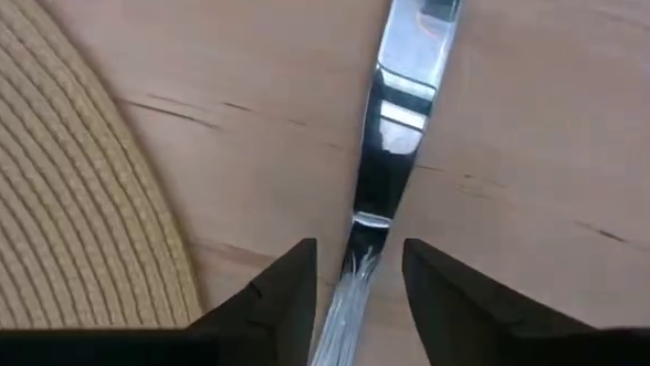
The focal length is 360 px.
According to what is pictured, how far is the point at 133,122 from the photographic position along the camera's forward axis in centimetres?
10.7

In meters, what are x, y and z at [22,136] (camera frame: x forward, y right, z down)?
(0.106, -0.090, -0.014)

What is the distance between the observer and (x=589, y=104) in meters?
0.110

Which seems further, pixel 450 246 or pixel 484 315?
pixel 450 246

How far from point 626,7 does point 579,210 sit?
0.203 ft

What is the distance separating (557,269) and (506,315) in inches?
3.05

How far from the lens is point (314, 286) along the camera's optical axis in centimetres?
9.1

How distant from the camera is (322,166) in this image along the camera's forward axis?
11.2 centimetres

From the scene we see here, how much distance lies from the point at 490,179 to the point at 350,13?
6.6cm

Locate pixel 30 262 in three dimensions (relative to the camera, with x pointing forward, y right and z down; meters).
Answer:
(0.113, -0.094, 0.025)

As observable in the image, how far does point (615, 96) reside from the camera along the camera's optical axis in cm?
11.0

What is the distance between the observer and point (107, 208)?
110mm

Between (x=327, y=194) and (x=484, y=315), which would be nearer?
(x=484, y=315)

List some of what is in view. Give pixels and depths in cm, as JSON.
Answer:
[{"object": "silver knife", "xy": [407, 90], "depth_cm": 10.6}]

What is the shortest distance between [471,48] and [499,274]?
0.243 feet

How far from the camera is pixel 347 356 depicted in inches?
4.87

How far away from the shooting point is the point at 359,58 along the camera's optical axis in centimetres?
10.6

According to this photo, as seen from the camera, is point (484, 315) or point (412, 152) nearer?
point (484, 315)
